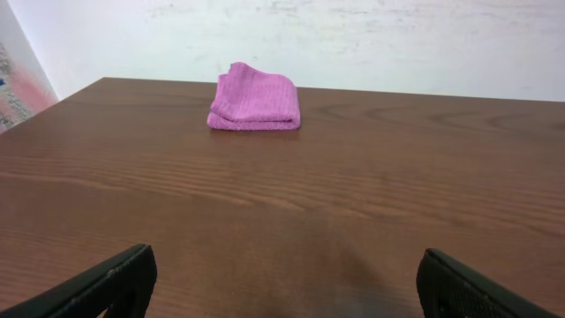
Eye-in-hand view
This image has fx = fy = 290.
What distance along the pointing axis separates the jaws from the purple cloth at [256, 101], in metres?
It's 0.409 m.

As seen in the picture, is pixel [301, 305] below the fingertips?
Yes.

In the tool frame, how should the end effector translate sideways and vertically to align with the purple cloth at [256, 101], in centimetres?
It's 4.8 cm to the left and 5.4 cm down in the gripper's frame.

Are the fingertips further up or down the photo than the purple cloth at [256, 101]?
The fingertips are further down in the photo.

